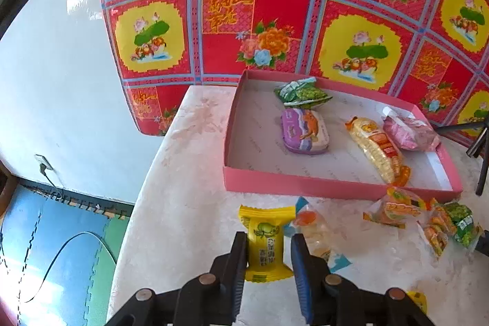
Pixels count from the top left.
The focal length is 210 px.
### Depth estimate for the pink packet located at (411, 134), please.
about 20.8 cm

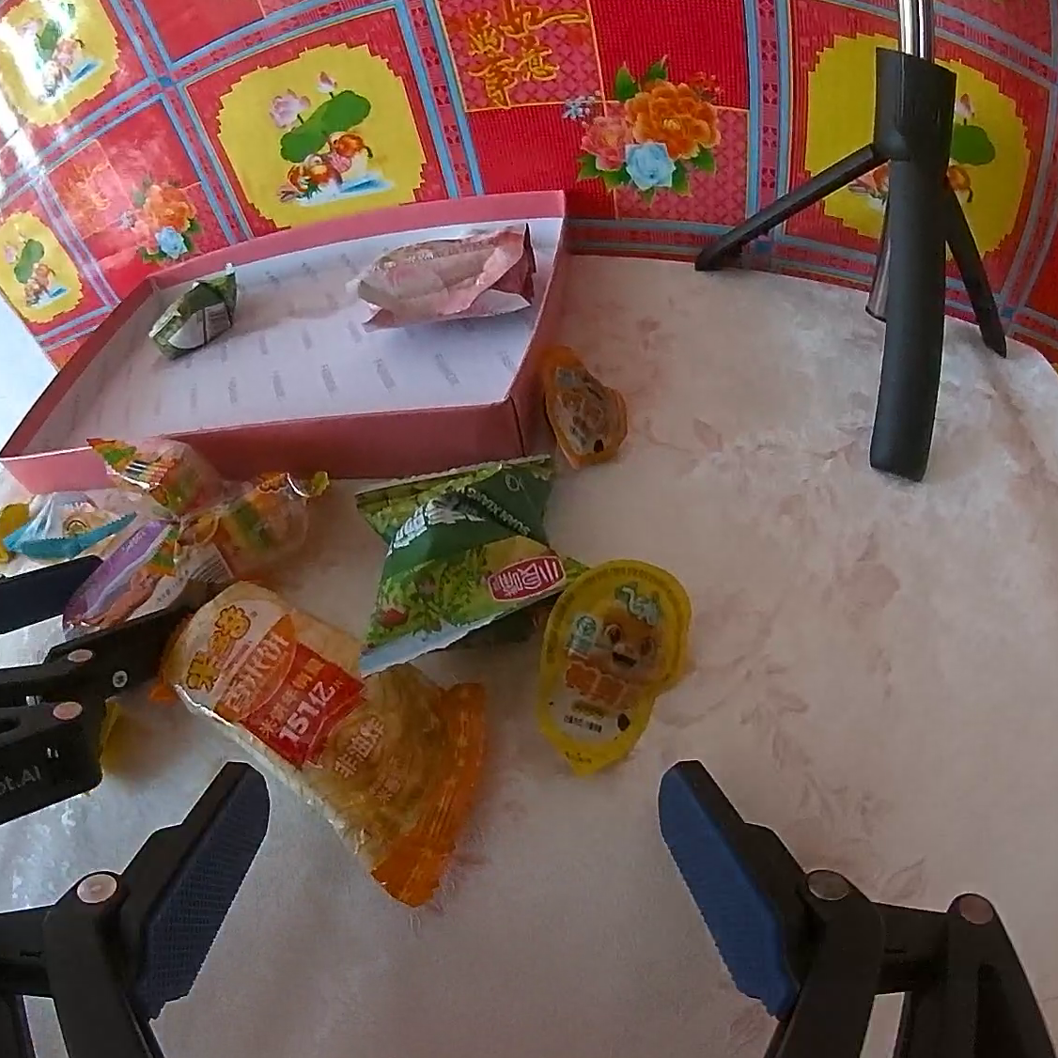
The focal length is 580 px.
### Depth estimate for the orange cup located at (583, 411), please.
about 16.6 cm

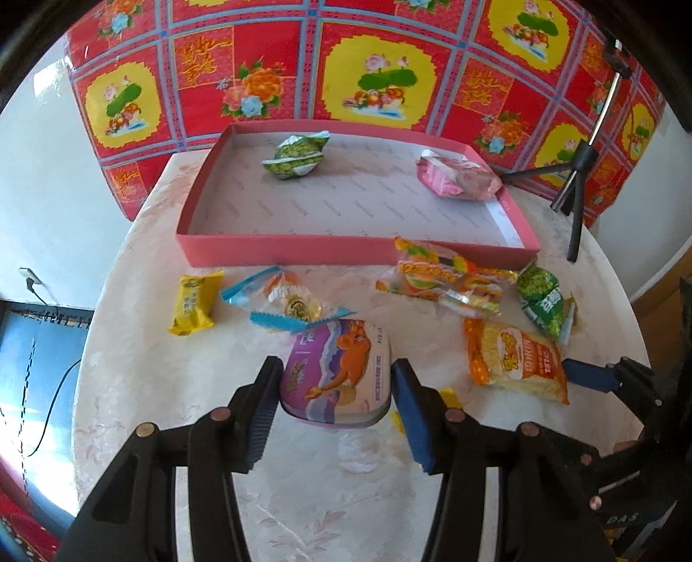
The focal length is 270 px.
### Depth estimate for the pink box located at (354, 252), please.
about 16.4 cm

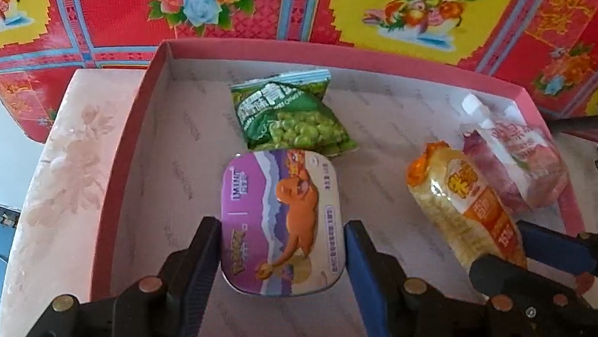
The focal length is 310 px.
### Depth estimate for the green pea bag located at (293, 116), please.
about 15.0 cm

